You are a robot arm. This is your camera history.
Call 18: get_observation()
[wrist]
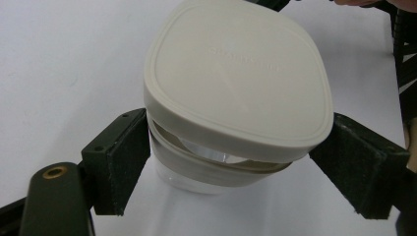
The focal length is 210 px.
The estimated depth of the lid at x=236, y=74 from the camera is 3.1 in.
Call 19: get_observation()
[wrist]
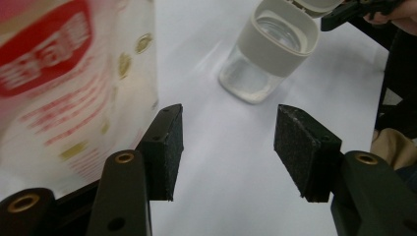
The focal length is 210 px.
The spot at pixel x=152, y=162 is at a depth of 3.0 in.
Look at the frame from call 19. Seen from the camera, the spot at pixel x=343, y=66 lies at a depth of 15.3 in.
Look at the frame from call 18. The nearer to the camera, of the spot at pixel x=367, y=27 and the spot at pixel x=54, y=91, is the spot at pixel x=54, y=91.
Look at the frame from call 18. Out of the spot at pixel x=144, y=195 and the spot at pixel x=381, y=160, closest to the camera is the spot at pixel x=381, y=160.
